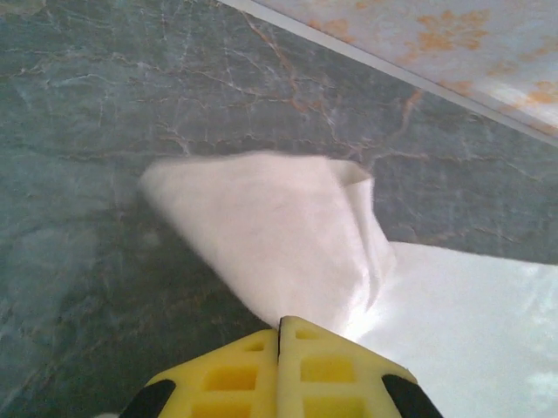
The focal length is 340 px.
> Which is farther away in this picture, the surface at <255, 208> or the surface at <64, 283>?
a) the surface at <64, 283>
b) the surface at <255, 208>
b) the surface at <255, 208>
> Could you tell me how far apart the surface at <64, 283> and the surface at <25, 77> really are?
a) 9.1 in
b) 39.2 in
c) 4.4 in
d) 18.8 in
c) 4.4 in
> Give me the difference in range between the surface at <380, 142> and the surface at <196, 288>, the first being farther.
a) 1.7 in
b) 5.0 in
c) 3.5 in
d) 2.4 in
d) 2.4 in
> What distance is there between the surface at <144, 325> and the surface at <196, 288>?
a) 0.7 in
b) 1.4 in
b) 1.4 in
